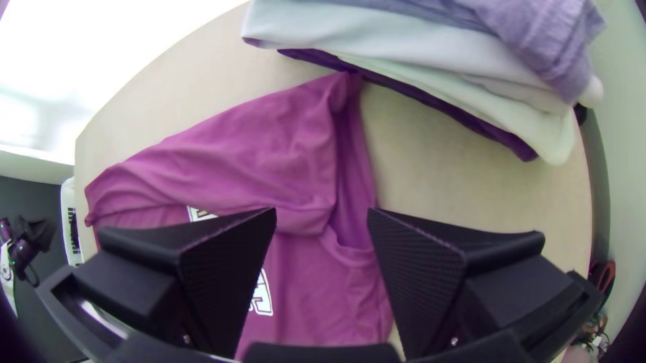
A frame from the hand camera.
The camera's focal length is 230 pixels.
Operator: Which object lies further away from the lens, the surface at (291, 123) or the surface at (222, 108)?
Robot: surface at (222, 108)
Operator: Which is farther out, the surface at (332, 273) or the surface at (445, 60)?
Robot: surface at (332, 273)
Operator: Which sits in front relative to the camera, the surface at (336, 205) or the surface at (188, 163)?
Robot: surface at (336, 205)
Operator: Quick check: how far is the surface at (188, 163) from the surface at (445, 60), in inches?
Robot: 11.1
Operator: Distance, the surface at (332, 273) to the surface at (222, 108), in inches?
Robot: 9.3
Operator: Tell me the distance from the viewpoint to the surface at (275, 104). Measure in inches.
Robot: 9.4
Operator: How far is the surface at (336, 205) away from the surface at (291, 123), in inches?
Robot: 3.6
